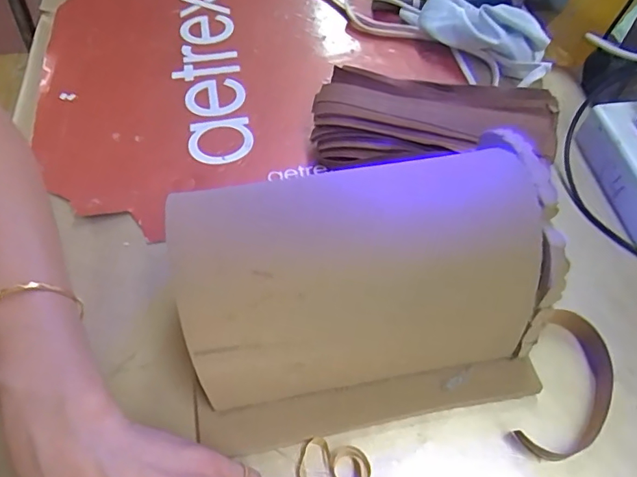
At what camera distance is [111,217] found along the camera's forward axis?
0.38 m

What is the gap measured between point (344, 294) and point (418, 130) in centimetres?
18.1

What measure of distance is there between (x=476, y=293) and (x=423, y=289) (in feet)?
0.09

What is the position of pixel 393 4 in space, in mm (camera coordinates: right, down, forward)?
(81, -251, 524)

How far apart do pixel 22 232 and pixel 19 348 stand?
2.66 inches

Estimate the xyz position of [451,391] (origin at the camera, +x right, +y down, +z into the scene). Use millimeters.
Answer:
(81, 93, 293)

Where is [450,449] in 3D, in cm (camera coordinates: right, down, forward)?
(7.8, 12.5, 28.5)

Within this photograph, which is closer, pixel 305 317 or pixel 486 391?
pixel 305 317

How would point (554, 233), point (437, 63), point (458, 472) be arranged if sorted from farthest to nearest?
point (437, 63)
point (458, 472)
point (554, 233)

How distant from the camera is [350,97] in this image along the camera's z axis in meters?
0.39

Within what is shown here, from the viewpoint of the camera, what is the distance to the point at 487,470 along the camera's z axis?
0.28 meters

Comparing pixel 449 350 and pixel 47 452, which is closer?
pixel 47 452

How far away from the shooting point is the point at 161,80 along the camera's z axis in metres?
0.47

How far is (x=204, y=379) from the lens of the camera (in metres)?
0.26

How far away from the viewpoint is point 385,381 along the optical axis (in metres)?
0.29

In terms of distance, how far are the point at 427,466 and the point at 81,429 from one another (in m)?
0.19

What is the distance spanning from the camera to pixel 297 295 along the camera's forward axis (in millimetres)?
242

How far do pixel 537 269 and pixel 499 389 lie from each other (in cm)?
8.8

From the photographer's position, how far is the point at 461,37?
0.47 m

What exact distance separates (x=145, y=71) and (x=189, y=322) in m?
0.34

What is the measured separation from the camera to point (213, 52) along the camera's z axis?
49.5cm

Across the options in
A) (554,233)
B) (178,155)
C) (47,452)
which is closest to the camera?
(47,452)

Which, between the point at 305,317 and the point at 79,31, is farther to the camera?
the point at 79,31
